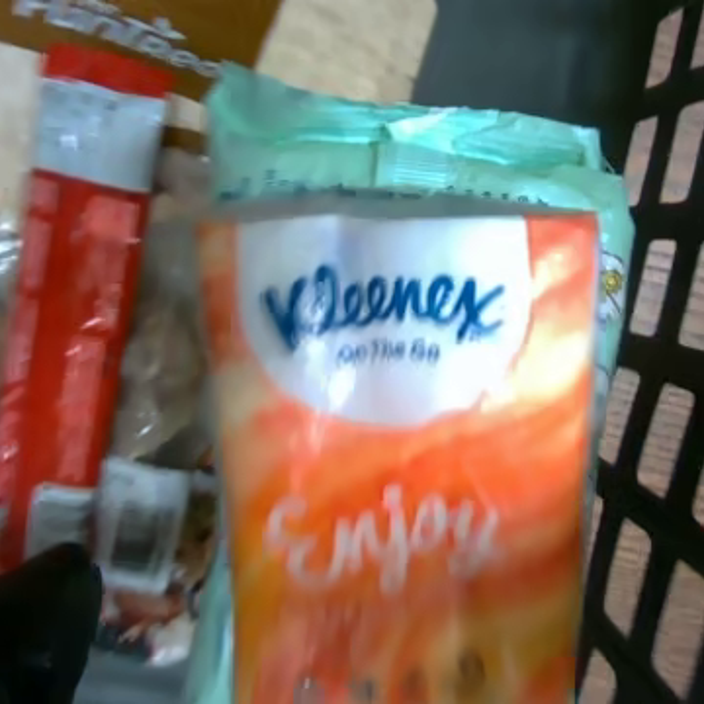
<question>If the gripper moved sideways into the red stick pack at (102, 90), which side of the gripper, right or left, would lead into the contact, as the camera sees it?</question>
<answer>Left.</answer>
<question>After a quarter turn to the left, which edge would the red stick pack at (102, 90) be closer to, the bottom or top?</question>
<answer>Bottom.</answer>
